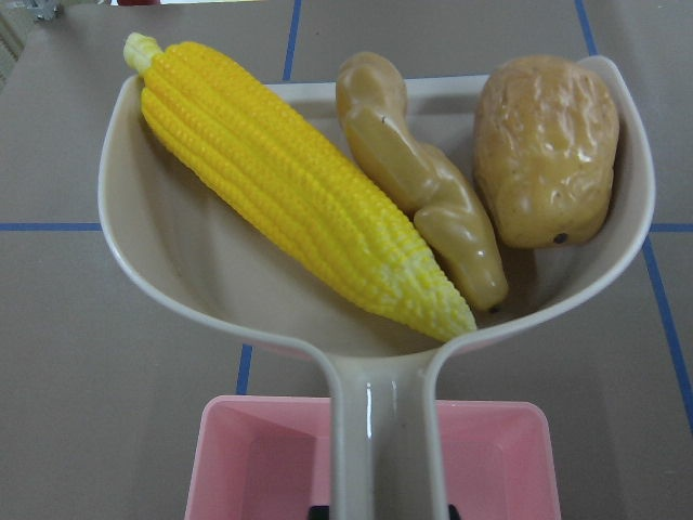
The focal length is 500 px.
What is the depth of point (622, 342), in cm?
46.9
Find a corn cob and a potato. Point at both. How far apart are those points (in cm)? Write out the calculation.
Corn cob: at (232, 130), depth ~ 19.6 cm
Potato: at (547, 116), depth ~ 17.4 cm
Difference in the image plane ~ 11.4 cm
Depth difference = 19.6 - 17.4 = 2.2 cm
Total distance = sqrt(difference in the image plane**2 + depth difference**2) = sqrt(11.4**2 + 2.2**2) = 11.6 cm
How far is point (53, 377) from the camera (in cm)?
48.9
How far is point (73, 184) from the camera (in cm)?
60.0
